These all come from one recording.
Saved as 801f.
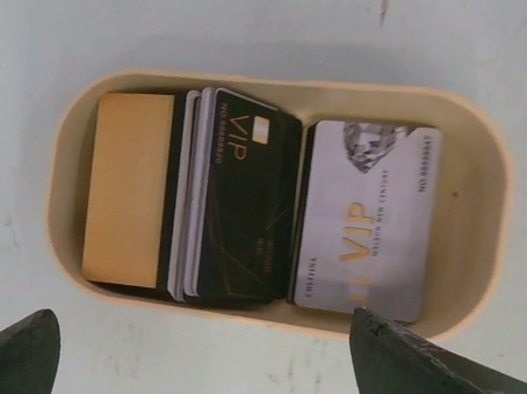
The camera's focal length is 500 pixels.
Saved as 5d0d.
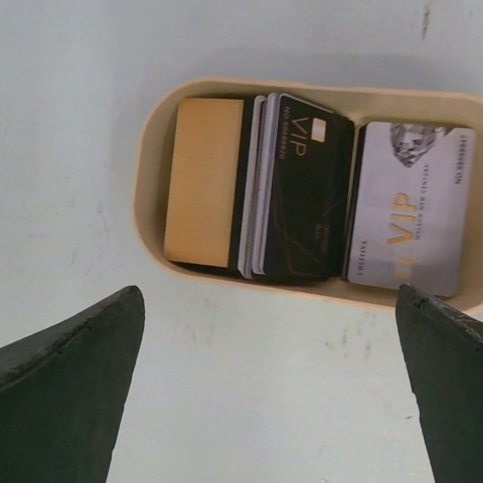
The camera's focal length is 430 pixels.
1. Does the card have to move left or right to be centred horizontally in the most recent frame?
Left.
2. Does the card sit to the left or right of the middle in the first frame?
Right.
